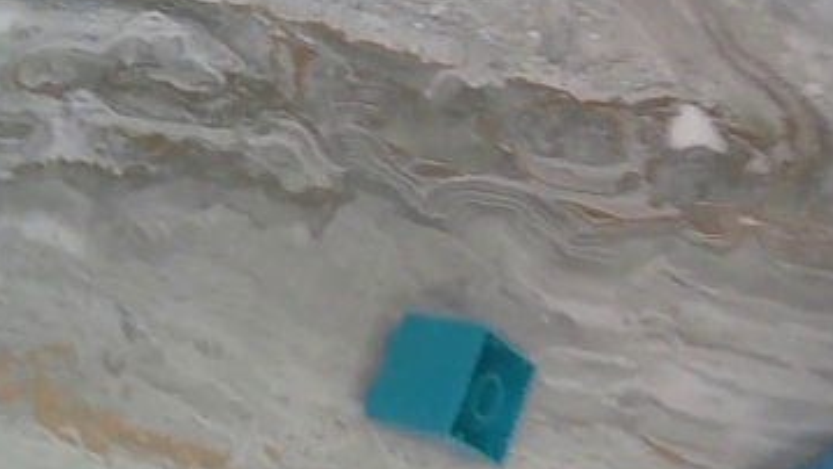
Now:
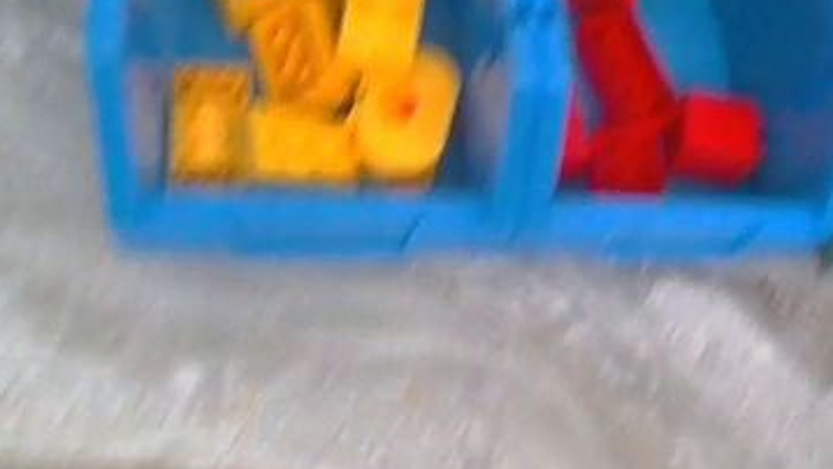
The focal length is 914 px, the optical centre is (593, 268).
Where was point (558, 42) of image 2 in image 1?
out of view
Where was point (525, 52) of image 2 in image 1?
out of view
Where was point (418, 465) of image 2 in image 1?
[490, 24]
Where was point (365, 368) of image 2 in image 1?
out of view
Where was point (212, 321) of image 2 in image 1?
out of view
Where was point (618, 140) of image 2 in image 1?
out of view
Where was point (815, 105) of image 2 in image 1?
out of view
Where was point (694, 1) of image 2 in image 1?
out of view
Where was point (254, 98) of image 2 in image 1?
out of view
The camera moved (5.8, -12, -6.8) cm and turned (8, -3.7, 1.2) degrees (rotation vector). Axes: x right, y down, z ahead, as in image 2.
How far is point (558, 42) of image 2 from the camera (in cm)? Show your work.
In image 1: out of view, so can't triangulate
Depth by eye ≈ 34.2 cm
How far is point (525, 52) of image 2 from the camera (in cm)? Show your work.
In image 1: out of view, so can't triangulate
Depth by eye ≈ 33.6 cm
